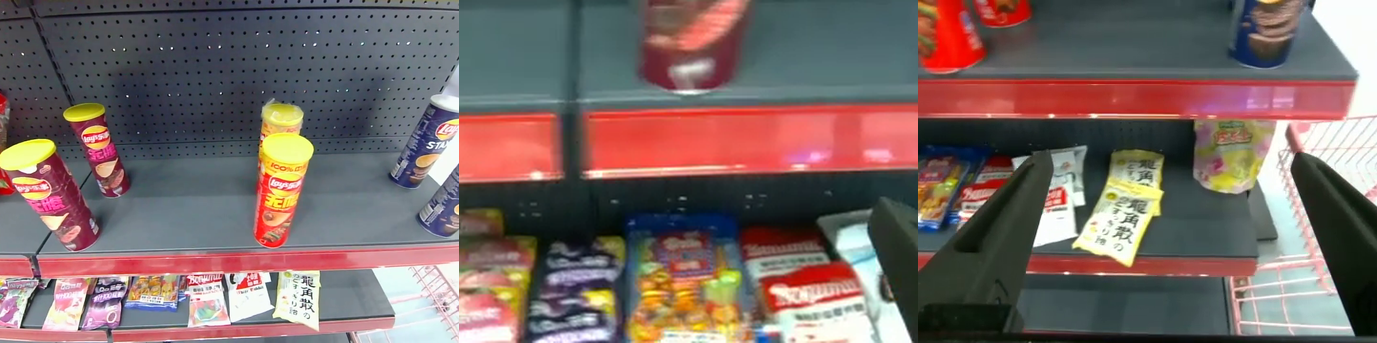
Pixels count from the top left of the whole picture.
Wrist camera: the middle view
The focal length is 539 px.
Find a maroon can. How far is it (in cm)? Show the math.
Pixel: (697, 10)
Edges: (643, 12), (747, 15)
Span in the image = sqrt((747 - 643)^2 + (15 - 12)^2) = 104 px
Actual span ≈ 5.8 cm
Depth = focal length * actual span / span in the image = 539 * 5.8 / 104 = 30.1 cm
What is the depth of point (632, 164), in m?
0.327
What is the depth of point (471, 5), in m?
0.425
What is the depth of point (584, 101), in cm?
32.4
